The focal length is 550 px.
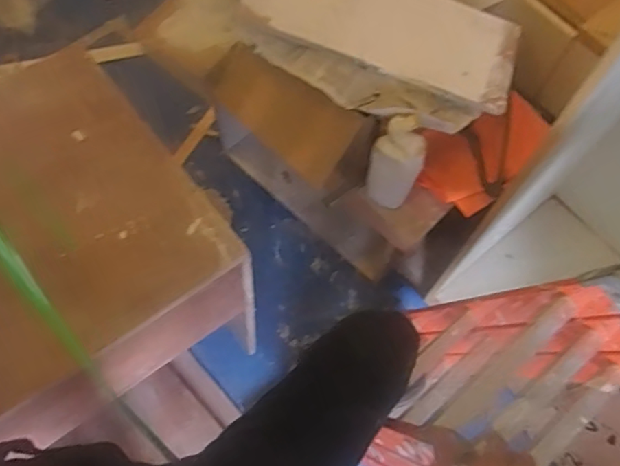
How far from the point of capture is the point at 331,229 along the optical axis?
1.880 meters

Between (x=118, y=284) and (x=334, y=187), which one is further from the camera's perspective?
(x=334, y=187)

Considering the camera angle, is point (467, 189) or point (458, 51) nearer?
point (458, 51)

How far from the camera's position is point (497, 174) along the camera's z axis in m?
1.186

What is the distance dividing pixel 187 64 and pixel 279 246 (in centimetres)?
66.5

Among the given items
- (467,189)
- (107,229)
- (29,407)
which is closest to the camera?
(29,407)

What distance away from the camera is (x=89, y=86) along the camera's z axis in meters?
1.120

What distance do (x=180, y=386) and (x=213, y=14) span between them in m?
1.006

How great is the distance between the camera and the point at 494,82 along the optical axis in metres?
1.070

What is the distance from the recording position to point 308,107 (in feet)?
3.694

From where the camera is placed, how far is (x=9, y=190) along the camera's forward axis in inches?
40.18

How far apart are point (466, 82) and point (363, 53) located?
0.672 feet

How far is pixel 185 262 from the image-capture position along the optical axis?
99.5 centimetres

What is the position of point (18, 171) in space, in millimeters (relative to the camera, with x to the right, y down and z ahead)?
(-550, -115, 1039)

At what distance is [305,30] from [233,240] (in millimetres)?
416

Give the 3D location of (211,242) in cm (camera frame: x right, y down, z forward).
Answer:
(-18.3, 1.9, 101.5)

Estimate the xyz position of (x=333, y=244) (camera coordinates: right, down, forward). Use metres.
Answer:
(0.079, 0.040, 1.870)

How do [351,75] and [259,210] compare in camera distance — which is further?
[259,210]

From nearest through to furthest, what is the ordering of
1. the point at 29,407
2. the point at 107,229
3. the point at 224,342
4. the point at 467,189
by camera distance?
the point at 29,407, the point at 107,229, the point at 467,189, the point at 224,342

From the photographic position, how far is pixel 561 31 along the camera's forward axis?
4.087 ft

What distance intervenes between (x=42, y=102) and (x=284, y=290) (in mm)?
930

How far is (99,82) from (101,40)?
119.9cm

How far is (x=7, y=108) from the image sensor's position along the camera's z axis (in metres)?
1.092
